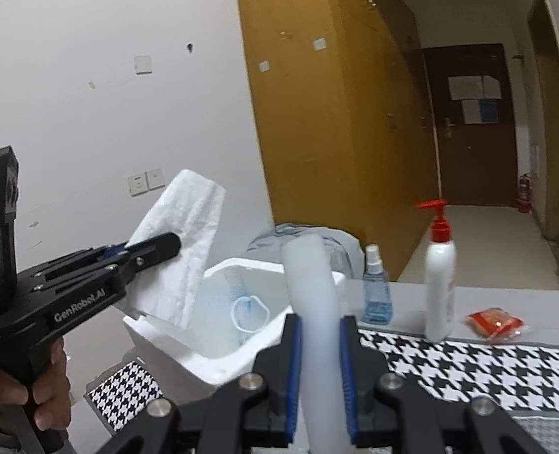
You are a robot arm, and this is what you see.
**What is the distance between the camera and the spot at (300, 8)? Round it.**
About 131 cm.

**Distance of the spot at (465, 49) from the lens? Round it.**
About 269 cm.

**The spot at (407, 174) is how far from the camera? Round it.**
About 223 cm.

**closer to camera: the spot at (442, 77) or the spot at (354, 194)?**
The spot at (354, 194).

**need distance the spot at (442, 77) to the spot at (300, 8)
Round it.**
About 261 cm.

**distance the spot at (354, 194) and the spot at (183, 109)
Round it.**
About 96 cm.

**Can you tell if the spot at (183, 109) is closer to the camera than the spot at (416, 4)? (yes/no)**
Yes.

